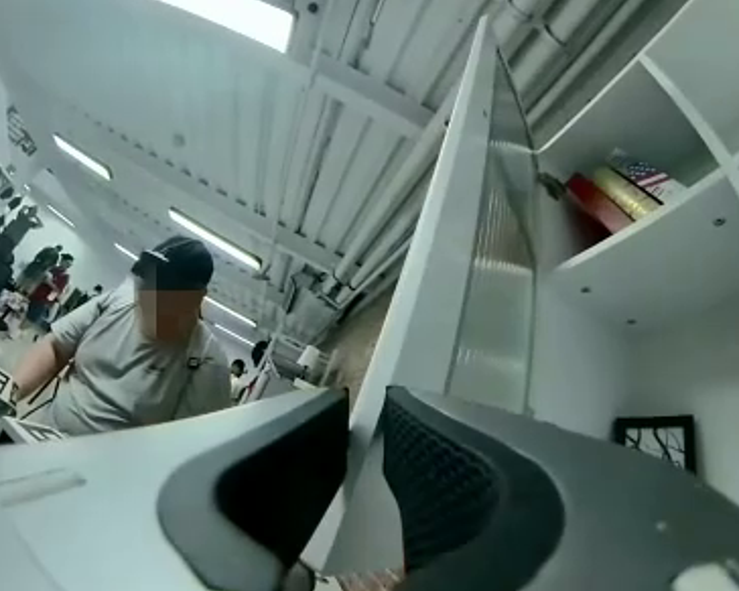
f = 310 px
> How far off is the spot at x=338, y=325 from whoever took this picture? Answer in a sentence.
Its depth is about 3.82 m.
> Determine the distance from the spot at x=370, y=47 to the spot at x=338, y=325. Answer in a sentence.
That's roughly 3.06 m.
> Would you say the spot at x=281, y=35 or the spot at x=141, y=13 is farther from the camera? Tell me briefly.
The spot at x=141, y=13, by depth.
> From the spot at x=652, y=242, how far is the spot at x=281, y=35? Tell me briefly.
Roughly 1.48 m in a straight line.
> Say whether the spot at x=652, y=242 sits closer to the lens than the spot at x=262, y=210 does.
Yep.
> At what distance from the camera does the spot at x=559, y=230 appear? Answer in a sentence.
Its depth is about 0.46 m.
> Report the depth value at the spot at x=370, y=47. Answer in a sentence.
That's 1.27 m.
